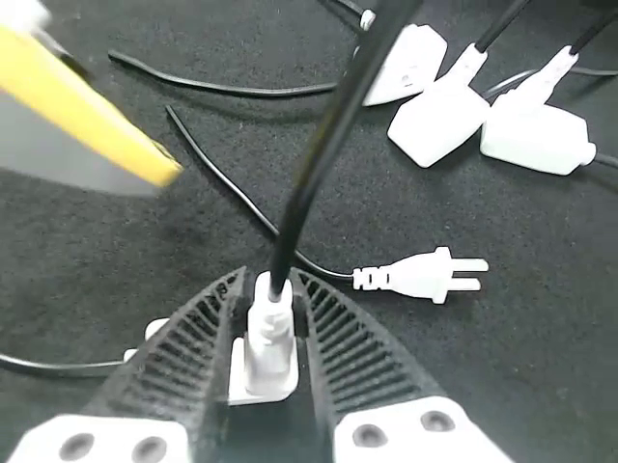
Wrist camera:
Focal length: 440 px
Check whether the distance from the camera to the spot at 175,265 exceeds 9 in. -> No.
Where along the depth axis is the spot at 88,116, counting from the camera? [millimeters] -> I'd estimate 90 mm.
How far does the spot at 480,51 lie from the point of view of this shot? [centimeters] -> 19.0 cm or so.
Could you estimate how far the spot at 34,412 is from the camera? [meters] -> About 0.147 m from the camera.
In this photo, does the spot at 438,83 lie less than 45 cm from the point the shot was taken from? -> Yes.
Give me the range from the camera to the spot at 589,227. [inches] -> 8.7 in from the camera.
